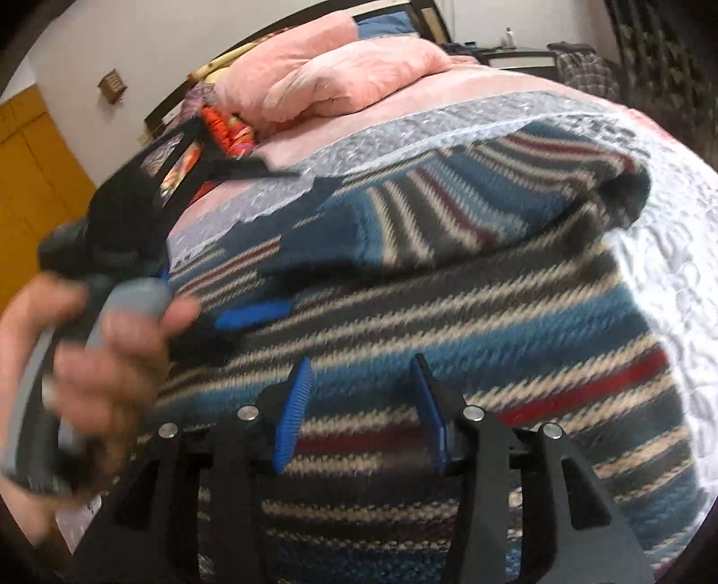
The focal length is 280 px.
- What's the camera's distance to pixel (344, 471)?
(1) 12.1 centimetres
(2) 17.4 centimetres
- 1
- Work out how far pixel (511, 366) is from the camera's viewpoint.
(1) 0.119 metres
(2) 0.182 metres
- 1
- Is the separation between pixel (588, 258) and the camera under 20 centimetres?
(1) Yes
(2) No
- 1
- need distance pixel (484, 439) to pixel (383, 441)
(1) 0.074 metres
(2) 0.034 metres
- 1
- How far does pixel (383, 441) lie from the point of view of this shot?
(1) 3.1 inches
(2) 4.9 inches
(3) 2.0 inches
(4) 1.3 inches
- 2
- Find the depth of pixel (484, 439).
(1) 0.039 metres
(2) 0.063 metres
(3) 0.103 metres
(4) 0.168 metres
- 2
